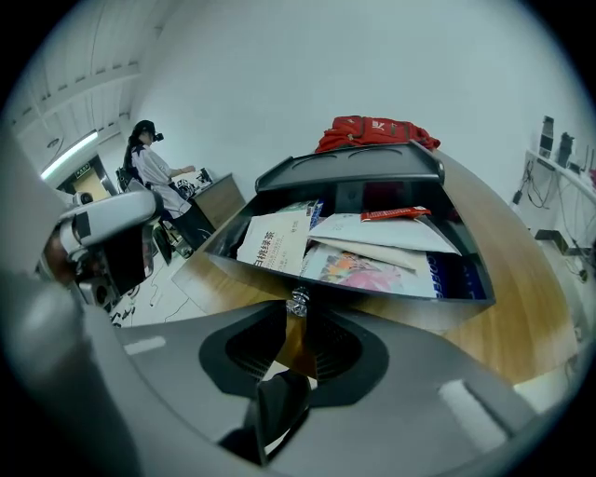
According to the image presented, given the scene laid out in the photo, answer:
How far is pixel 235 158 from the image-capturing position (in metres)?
1.08

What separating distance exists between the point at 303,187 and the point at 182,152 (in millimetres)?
1928

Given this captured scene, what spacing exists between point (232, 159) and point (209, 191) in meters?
0.35

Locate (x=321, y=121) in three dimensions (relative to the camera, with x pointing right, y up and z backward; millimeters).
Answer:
(133, 670, -690)

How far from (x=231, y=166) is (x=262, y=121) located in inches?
21.13

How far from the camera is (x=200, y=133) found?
38.81 inches

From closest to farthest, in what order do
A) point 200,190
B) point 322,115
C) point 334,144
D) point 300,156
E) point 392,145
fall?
point 392,145 < point 300,156 < point 334,144 < point 322,115 < point 200,190

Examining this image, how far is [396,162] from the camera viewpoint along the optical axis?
14.5cm

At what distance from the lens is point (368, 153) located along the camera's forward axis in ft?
0.64

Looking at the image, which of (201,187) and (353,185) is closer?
(353,185)

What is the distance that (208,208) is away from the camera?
41.70 inches

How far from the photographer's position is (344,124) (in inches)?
19.19

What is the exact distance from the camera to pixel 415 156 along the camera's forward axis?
0.14 metres

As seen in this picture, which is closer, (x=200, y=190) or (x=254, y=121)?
(x=254, y=121)

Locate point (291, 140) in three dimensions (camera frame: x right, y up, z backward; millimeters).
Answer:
(-54, 635, -834)

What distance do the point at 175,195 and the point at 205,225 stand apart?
345 mm

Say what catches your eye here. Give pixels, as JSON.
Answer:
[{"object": "person", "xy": [149, 164]}]

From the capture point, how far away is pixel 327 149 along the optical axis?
19.80 inches
